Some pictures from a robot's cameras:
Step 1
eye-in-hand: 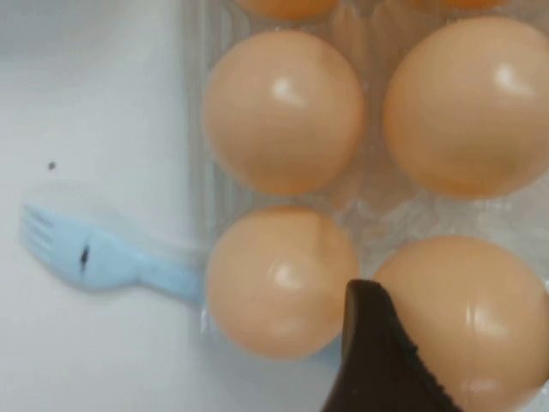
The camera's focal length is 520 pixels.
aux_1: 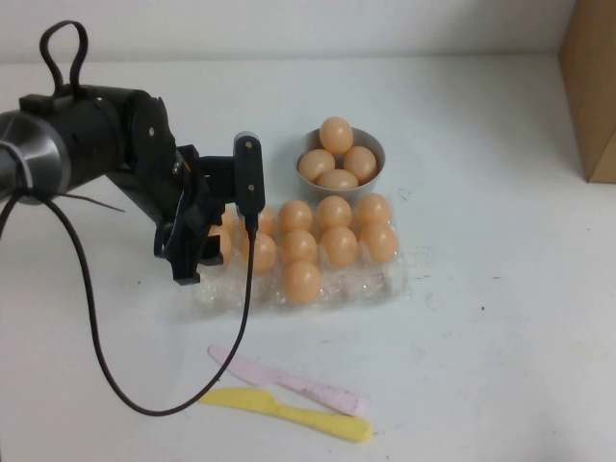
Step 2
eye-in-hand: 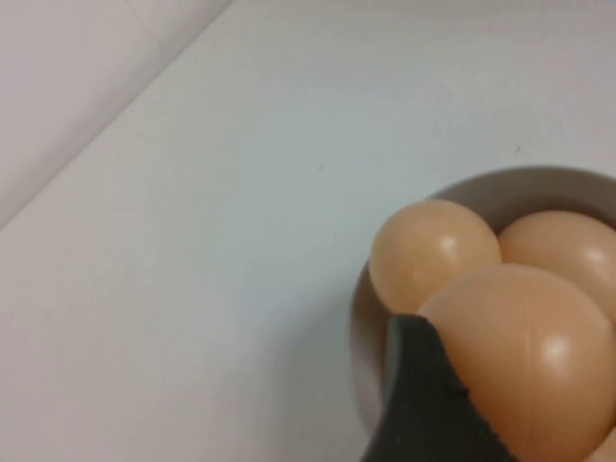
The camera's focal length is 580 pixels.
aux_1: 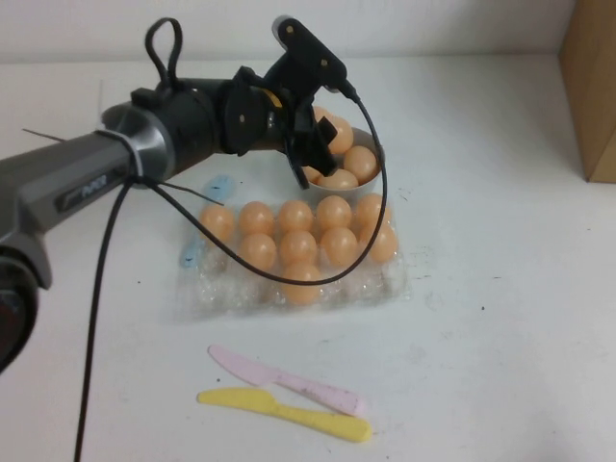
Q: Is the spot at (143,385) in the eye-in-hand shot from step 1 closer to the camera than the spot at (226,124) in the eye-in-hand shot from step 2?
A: yes
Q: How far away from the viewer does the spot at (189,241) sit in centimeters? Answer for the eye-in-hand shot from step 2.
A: 32.4 centimeters
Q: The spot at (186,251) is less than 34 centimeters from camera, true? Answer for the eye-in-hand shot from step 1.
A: yes
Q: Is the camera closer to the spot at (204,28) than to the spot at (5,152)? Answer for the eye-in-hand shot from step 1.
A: yes
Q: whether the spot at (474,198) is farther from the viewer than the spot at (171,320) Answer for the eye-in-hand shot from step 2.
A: no
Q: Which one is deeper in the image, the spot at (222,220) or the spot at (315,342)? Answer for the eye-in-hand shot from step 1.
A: the spot at (222,220)
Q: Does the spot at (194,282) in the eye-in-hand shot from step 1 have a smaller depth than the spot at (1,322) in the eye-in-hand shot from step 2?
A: yes
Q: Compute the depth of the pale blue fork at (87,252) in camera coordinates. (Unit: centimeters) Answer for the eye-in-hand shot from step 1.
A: 22.2 centimeters
